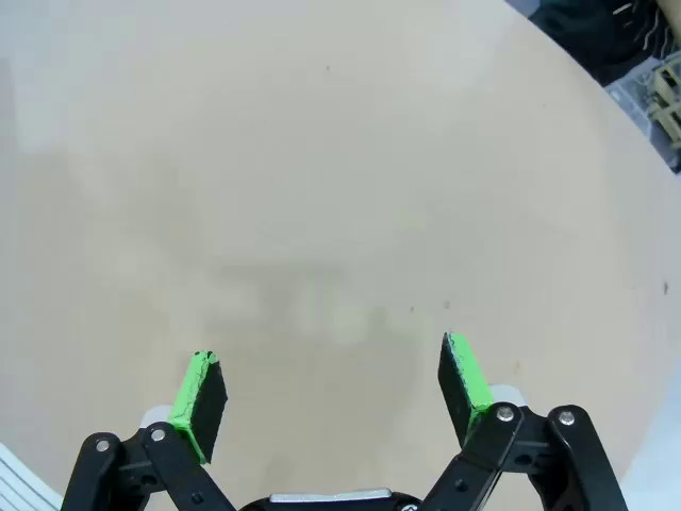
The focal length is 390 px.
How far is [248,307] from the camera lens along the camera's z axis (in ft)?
0.791

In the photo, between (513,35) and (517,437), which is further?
(513,35)

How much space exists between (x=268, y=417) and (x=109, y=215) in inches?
6.93

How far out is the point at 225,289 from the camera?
0.240 meters

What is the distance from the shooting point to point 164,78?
0.842 ft

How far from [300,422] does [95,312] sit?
157 mm

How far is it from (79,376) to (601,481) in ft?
0.930

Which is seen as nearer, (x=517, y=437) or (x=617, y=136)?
(x=517, y=437)

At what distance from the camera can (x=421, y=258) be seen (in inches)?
10.39

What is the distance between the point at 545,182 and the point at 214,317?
0.281 m

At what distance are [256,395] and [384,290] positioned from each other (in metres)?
0.109

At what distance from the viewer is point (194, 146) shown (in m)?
0.252

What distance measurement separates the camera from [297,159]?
0.261 metres

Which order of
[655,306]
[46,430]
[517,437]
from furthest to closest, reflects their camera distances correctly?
[655,306]
[46,430]
[517,437]

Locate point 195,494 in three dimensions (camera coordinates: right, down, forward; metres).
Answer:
(-0.032, 0.050, 0.069)

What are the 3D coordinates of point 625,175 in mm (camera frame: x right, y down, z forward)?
(291, -90, 312)

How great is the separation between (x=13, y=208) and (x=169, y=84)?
0.161m

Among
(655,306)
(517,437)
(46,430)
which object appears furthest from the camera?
(655,306)

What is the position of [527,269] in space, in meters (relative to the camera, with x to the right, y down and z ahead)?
(0.145, 0.005, 0.276)

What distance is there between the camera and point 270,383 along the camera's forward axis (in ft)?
0.773

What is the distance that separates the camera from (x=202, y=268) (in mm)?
240

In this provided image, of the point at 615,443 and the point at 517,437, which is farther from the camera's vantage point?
the point at 615,443

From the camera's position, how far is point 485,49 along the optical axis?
12.05 inches
